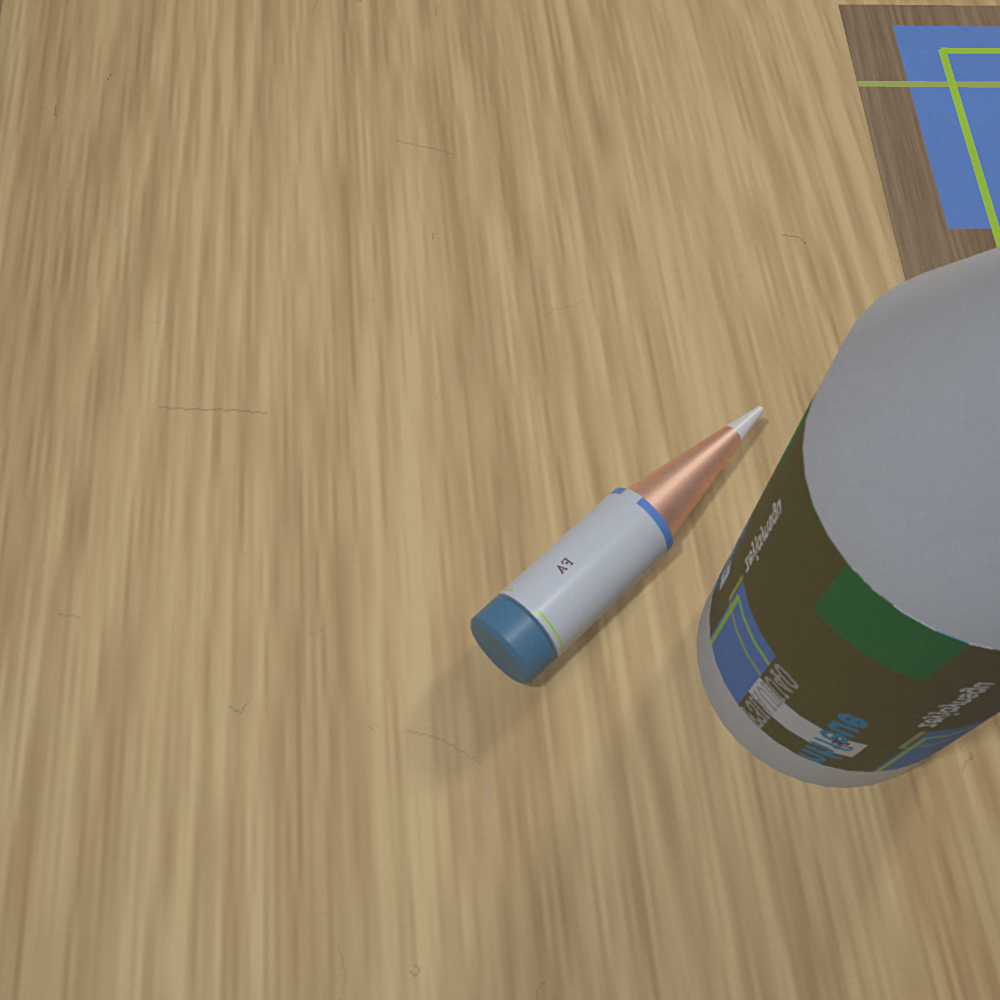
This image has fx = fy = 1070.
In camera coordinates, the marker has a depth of 231 mm.
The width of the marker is 18 mm.
